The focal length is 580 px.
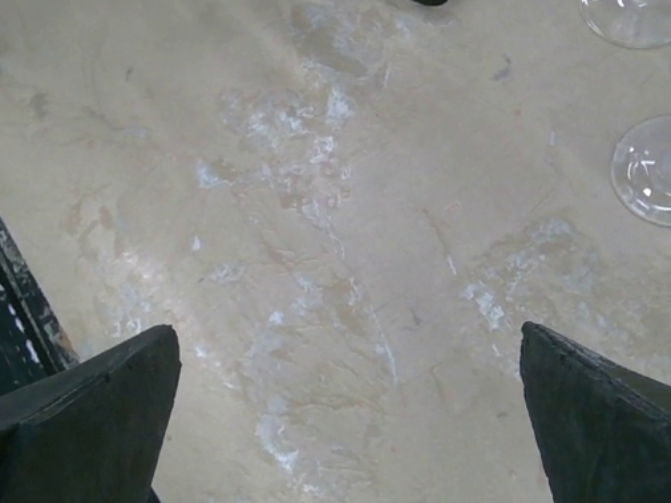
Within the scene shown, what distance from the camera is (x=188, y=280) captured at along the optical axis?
382 mm

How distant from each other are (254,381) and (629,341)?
0.711 feet

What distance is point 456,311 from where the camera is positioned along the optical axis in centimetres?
33.5

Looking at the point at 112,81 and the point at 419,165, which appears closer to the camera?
the point at 419,165

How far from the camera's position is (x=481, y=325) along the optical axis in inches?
12.99

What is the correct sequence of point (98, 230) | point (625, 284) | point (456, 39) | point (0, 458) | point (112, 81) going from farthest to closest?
point (112, 81)
point (98, 230)
point (456, 39)
point (625, 284)
point (0, 458)

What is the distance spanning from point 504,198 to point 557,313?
0.074 metres

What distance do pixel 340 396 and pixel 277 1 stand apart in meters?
0.280

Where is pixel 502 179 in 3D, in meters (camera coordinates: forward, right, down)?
(0.346, 0.102, -0.044)

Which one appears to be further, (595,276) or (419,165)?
(419,165)

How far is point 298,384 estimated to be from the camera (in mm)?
349

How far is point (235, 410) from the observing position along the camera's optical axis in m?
0.355

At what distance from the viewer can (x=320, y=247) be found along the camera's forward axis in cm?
36.5

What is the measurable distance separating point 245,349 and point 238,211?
0.297 ft

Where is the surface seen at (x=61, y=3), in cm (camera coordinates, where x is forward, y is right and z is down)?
(46.6, -22.1, -20.1)

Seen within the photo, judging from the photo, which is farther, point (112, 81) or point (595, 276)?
point (112, 81)

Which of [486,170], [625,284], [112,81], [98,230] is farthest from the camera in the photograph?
[112,81]

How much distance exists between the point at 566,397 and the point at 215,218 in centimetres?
30.6

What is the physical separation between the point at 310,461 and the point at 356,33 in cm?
27.9

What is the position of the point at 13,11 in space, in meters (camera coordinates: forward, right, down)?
(0.477, -0.266, -0.199)

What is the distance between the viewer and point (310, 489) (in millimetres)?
333

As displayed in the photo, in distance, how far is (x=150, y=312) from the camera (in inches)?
15.11

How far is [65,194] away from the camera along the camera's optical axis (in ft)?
1.385
